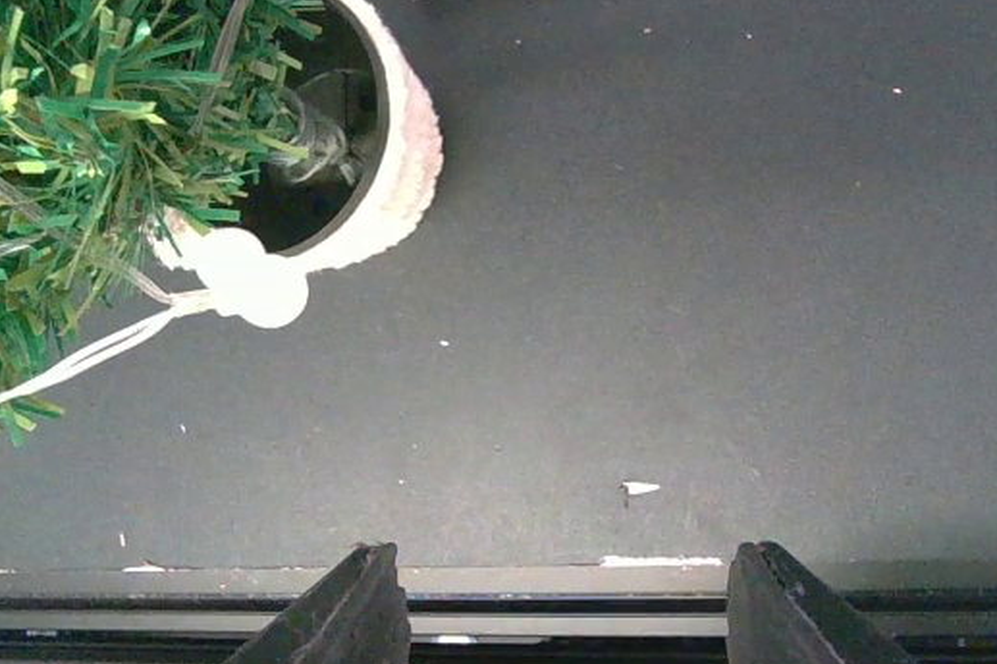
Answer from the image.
Prompt: Is the round whitish textured pot at <367, 222> less than 0.07 m from the gripper's fingertips? Answer yes or no.
Response: no

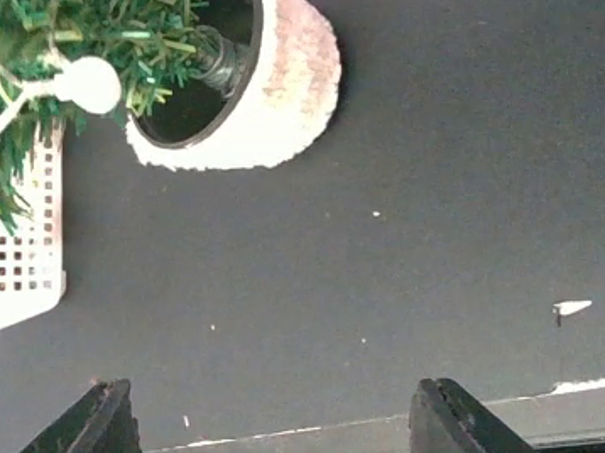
Prompt: Is the pot at <252, 122> less than 0.43 m from the gripper's fingertips? Answer yes or no.
Response: yes

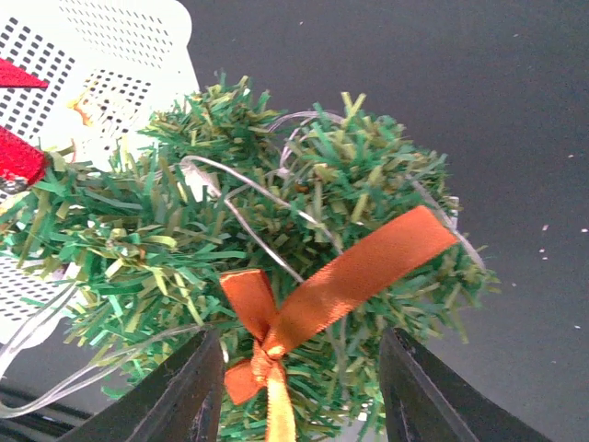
Prompt: Is the orange ribbon at <414, 238> less than 0.066 m from the gripper's fingertips? Answer yes or no.
Response: yes

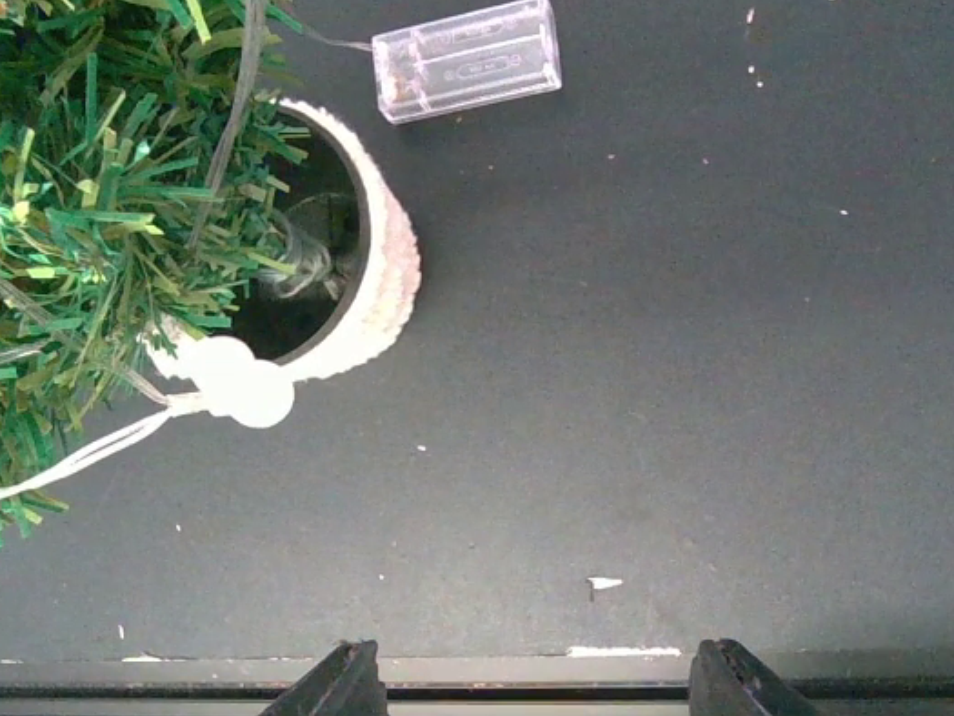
Prompt: Is the round whitish textured pot at <357, 328> less than 0.4 m from the gripper's fingertips? Answer yes or no.
Response: yes

